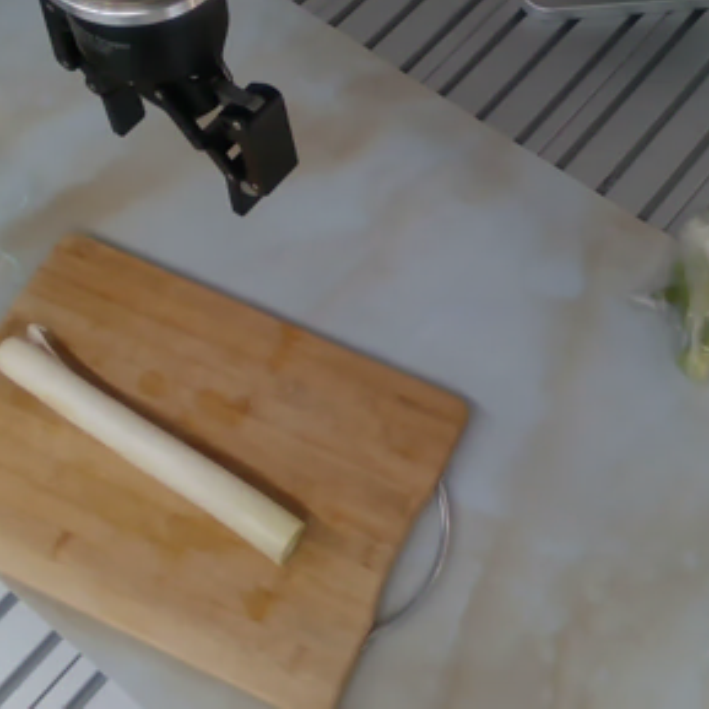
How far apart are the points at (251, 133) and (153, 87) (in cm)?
5.7
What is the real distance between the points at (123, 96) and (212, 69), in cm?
11.4
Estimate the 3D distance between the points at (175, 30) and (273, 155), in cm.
9.6
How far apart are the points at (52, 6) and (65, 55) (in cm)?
4.2
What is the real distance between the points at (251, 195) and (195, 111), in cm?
6.1
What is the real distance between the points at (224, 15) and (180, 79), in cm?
3.8
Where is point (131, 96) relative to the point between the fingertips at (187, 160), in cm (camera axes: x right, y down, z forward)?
-3.2, -3.6, -0.3
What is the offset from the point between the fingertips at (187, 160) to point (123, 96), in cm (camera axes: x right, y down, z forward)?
-3.4, -3.5, -0.9
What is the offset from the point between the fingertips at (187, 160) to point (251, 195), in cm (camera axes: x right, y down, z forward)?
4.2, 2.2, -4.0
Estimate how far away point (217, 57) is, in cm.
54.5
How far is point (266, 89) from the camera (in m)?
0.544
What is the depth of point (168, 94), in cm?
56.0
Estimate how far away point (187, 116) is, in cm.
56.7
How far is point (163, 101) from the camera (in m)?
0.560
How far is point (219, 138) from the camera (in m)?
0.579
